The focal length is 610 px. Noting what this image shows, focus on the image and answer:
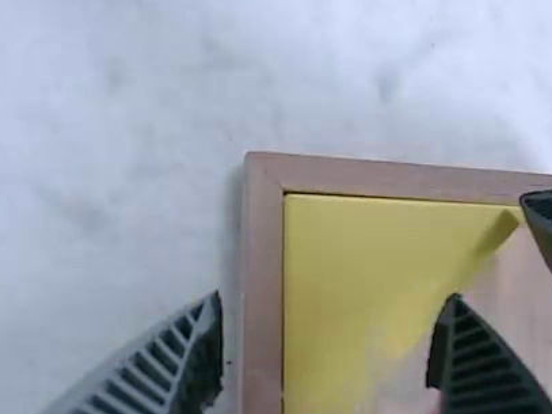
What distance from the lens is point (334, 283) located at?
157mm

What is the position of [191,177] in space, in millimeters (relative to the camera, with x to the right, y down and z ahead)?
(-22, -8, 162)

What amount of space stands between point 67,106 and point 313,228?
72 millimetres

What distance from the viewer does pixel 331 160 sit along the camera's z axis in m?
0.167

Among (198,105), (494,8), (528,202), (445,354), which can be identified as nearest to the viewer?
(445,354)

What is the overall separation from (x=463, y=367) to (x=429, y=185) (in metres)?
0.076

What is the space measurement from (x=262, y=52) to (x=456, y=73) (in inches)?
2.35

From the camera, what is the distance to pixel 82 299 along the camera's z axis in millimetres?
149

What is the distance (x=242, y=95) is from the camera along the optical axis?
0.560 feet

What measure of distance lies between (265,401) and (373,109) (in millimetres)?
87

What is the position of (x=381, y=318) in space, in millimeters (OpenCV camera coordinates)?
(27, 29, 159)

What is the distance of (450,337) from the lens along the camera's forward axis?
0.364 ft

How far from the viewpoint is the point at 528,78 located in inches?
7.57

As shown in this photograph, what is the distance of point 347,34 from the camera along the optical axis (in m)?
0.183

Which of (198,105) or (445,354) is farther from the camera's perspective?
(198,105)

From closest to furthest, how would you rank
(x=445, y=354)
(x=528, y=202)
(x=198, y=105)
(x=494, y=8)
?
(x=445, y=354)
(x=528, y=202)
(x=198, y=105)
(x=494, y=8)

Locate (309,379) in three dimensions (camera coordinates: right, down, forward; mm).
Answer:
(8, 43, 152)

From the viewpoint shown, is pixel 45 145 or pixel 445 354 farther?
pixel 45 145

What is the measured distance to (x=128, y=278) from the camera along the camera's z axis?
152 mm

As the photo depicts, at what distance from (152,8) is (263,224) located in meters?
0.069

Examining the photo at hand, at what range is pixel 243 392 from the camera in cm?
14.8

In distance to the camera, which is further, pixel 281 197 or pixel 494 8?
pixel 494 8

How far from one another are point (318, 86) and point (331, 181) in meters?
0.030
